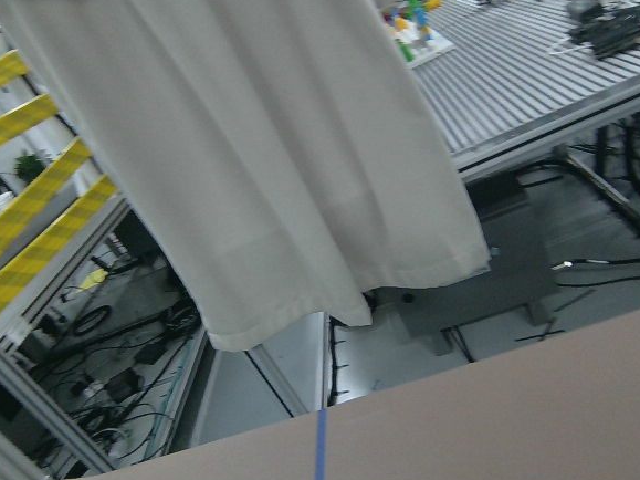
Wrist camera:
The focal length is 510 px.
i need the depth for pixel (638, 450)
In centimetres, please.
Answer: 37.8
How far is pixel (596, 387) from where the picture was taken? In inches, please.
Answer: 17.3
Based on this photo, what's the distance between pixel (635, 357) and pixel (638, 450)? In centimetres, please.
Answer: 9.5
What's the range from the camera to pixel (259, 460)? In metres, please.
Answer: 0.559
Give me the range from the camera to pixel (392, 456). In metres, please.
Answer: 0.480
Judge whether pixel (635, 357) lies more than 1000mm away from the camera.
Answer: no
